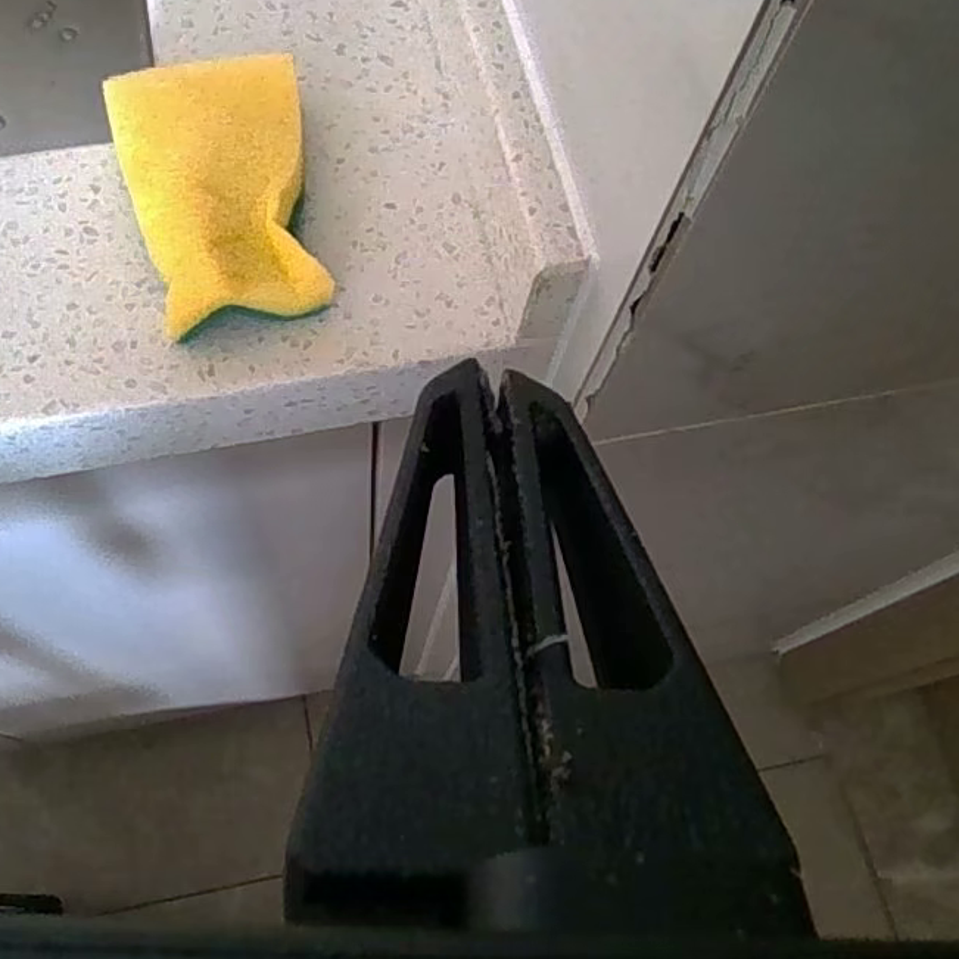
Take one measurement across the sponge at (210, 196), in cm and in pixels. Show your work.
Real size ≈ 5.0 cm
Endpoints: (134, 210), (304, 179)
Size in pixels = √((304 − 134)² + (210 − 179)²) = 173 px
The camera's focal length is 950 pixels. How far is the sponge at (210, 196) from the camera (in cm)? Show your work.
Distance from the camera = focal length × real size / size in pixels = 950 × 5.0 / 173 = 27.5 cm
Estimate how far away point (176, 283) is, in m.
0.261
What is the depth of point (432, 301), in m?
0.274
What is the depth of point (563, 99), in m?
0.270
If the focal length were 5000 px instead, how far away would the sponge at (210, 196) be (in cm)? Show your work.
Distance from the camera = focal length × real size / size in pixels = 5000 × 5.0 / 173 = 144.5 cm
